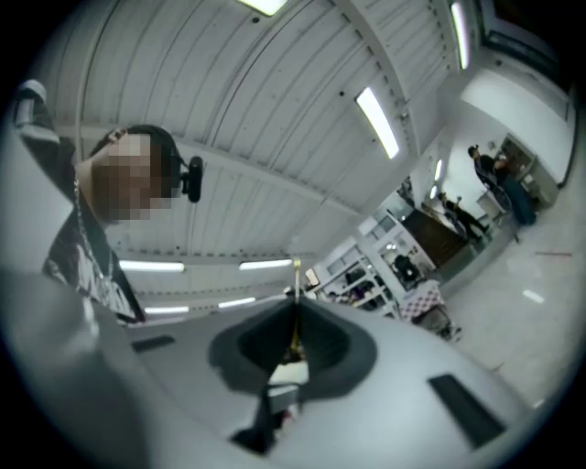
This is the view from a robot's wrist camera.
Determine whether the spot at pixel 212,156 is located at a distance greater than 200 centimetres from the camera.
No
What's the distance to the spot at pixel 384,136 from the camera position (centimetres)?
About 132.2 centimetres
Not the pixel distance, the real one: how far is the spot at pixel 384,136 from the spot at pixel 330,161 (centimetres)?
About 82.9 centimetres
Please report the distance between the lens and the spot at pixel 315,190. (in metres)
About 2.148 metres
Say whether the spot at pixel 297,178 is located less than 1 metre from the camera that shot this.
No
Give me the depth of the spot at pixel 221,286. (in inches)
About 140.9 inches
